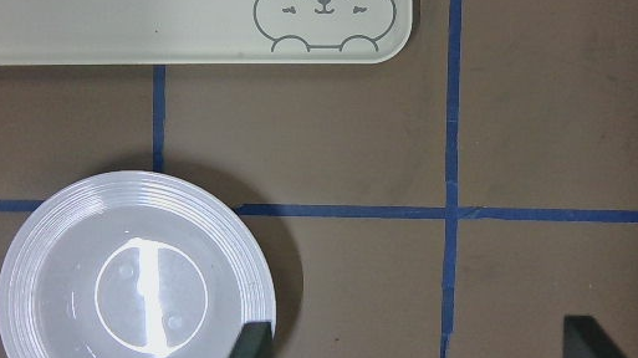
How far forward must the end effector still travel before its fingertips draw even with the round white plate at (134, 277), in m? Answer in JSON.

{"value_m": 0.309}

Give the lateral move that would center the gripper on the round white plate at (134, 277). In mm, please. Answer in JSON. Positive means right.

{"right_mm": -210}

